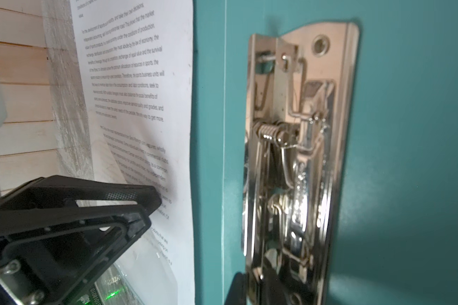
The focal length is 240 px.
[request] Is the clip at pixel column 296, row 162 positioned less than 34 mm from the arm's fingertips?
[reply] no
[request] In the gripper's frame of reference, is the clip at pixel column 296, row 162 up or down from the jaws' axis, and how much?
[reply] up by 46 mm
